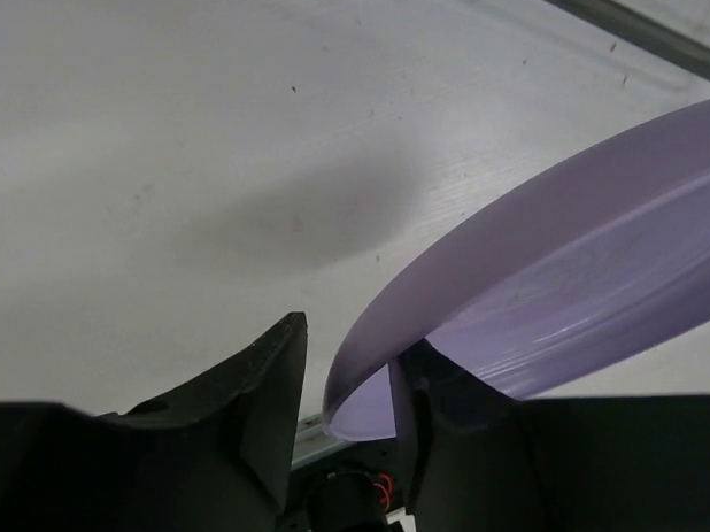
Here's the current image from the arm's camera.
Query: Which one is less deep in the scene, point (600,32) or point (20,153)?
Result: point (20,153)
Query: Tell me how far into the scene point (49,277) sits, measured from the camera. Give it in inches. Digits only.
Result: 10.4
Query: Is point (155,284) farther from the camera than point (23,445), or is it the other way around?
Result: point (155,284)
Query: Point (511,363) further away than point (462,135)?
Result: No
